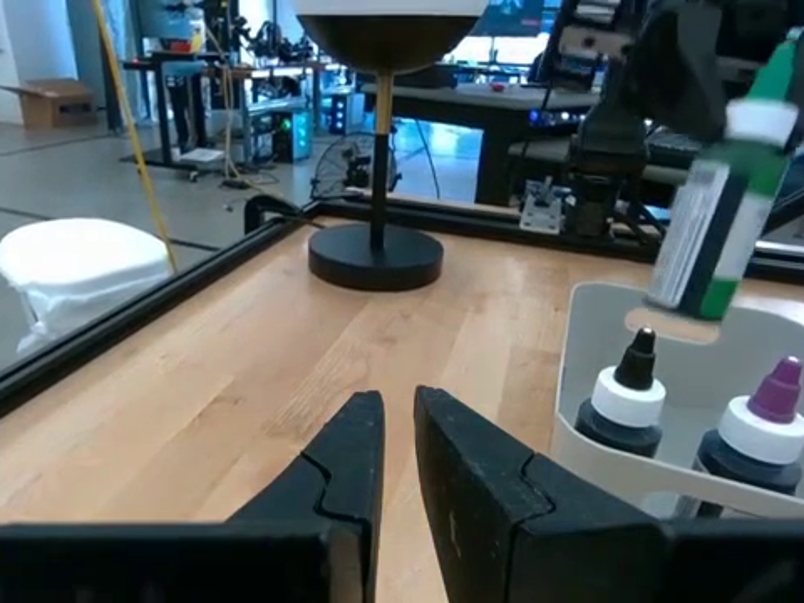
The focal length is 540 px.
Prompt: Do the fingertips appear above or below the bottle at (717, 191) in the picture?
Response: The fingertips appear below the bottle at (717, 191) in the picture.

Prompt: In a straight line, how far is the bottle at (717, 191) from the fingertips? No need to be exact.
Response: Around 21 cm, I'd say.

